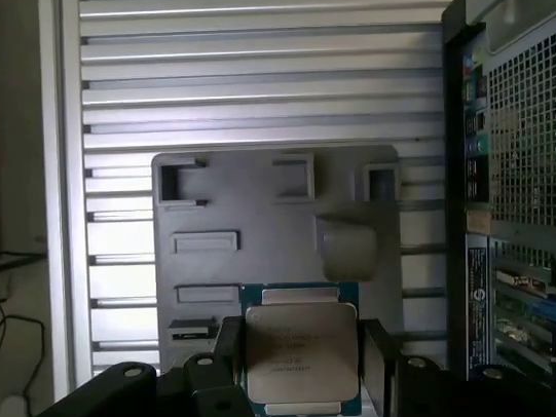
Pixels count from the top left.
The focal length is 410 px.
Input: Say which is nearer to the lens: the grey fixture plate at column 251, row 263 or the cpu at column 299, row 352.
Output: The cpu.
Input: what's the real distance the cpu at column 299, row 352 to the grey fixture plate at column 251, row 263
Output: ~220 millimeters.
Input: Say the depth of the spot at column 60, row 14.
Output: ~360 millimeters.
Input: Please tell me whether the spot at column 52, row 42 or the spot at column 253, row 294 is farther from the camera.
Output: The spot at column 52, row 42.
Input: How far into the scene is the spot at column 382, row 309, counting from the camera?
Output: ~358 millimeters.
Input: Tell me if the spot at column 199, row 138 is nearer to the camera than 100 millimeters. Write 1 for yes and 0 for no.
Output: 0
Input: depth of the spot at column 335, row 5
Output: ~355 millimeters.
